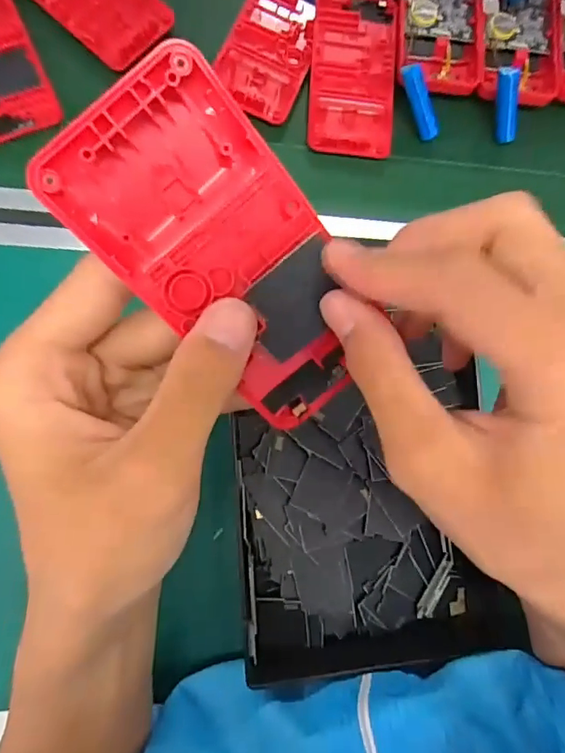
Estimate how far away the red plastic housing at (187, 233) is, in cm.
16.7
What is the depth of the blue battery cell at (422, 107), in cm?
36.6
